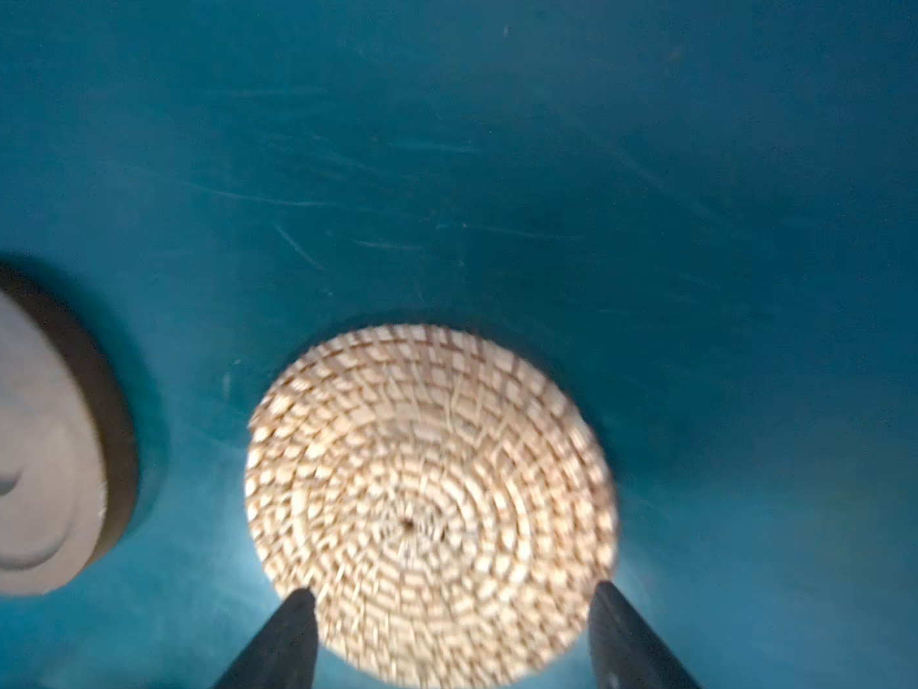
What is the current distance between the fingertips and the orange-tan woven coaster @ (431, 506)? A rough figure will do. ~3 centimeters
